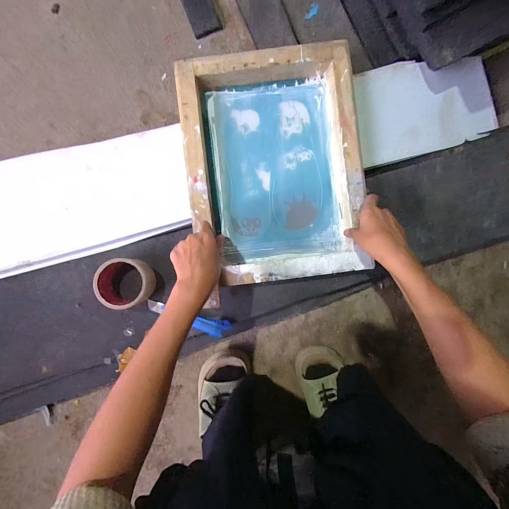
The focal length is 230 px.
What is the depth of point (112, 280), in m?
0.39
